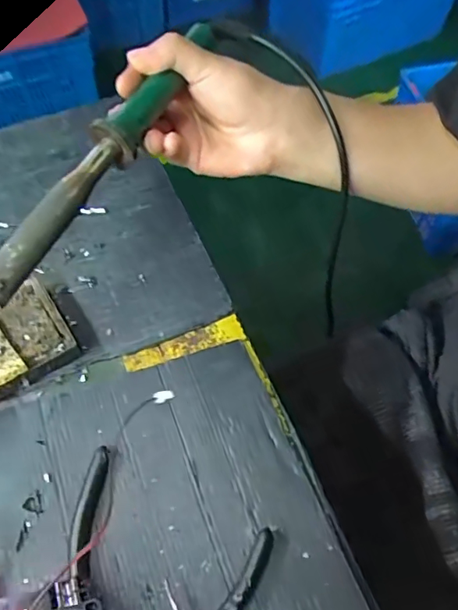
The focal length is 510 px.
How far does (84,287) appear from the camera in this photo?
1.307 ft

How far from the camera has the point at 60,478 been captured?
31.4 cm

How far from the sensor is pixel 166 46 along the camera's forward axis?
1.023 ft

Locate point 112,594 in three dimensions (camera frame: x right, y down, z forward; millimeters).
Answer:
(-65, 162, 281)

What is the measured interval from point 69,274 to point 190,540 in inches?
8.70

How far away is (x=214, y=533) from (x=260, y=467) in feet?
0.159

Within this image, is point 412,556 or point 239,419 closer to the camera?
point 239,419

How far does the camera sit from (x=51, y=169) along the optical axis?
1.487ft

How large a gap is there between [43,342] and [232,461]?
0.154 metres

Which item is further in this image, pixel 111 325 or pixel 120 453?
pixel 111 325

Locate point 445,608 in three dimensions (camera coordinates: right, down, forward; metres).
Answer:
(0.146, 0.204, 0.346)

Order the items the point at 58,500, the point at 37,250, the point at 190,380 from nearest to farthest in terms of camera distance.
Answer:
the point at 37,250
the point at 58,500
the point at 190,380

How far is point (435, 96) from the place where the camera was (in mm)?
418

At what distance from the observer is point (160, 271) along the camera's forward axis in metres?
0.406

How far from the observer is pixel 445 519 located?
353 mm

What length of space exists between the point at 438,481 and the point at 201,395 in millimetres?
179

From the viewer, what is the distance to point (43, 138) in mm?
466

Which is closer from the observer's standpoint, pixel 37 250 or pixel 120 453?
pixel 37 250

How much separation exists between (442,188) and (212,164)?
0.617 ft

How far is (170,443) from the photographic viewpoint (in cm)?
32.7

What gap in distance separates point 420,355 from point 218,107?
0.259 metres

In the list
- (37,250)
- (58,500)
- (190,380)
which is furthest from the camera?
(190,380)

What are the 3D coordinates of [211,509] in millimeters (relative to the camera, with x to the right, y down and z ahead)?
(-11, 123, 305)
